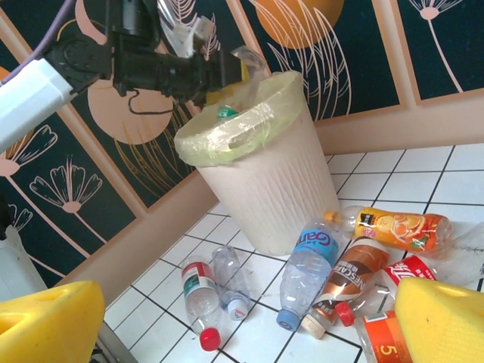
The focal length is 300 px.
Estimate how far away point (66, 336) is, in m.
0.076
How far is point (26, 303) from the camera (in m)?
0.074
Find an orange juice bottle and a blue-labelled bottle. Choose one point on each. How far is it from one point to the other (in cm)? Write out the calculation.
Orange juice bottle: pixel (412, 232), depth ≈ 43.1 cm
Blue-labelled bottle: pixel (311, 261), depth ≈ 47.1 cm
Offset in the image plane ≈ 14.7 cm
Depth offset = 47.1 − 43.1 = 4.0 cm
Distance = √(offset in the image plane² + depth offset²) = √(14.7² + 4.0²) = 15.2 cm
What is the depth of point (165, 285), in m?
0.719
